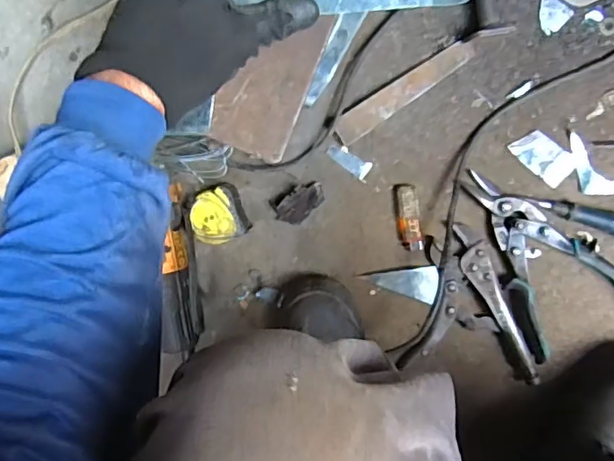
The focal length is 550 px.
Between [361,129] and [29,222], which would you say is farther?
[361,129]

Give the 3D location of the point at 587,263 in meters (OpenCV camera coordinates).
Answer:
(0.321, 0.038, 0.639)

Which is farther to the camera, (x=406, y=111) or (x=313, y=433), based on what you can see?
(x=406, y=111)

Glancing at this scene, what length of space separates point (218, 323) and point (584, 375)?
1.451 ft

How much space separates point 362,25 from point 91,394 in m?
0.492

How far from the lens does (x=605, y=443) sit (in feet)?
2.012

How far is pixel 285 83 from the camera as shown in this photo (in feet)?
1.344

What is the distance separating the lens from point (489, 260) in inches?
25.69

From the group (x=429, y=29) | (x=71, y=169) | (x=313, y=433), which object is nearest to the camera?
(x=313, y=433)

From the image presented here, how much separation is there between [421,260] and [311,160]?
178 mm

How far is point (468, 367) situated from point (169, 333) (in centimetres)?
36.6

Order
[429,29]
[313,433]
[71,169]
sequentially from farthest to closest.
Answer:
[429,29] → [71,169] → [313,433]

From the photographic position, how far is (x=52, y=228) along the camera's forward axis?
0.309 m

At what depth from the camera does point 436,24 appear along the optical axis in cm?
62.7

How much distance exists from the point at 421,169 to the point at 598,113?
0.203 metres

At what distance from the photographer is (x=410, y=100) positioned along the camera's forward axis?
636 mm

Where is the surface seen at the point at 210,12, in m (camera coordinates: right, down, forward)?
(-0.061, -0.137, 0.346)

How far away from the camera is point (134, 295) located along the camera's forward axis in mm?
353

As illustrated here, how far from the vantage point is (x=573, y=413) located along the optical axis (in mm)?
639

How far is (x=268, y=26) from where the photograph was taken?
0.371 meters

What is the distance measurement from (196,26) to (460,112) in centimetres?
38.4

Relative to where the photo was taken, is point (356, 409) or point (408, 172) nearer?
point (356, 409)

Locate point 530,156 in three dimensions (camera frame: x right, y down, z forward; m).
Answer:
(0.256, -0.084, 0.635)
